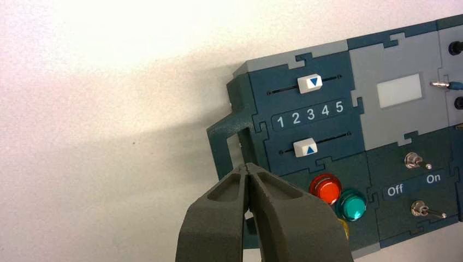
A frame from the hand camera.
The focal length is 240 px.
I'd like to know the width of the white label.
26 mm

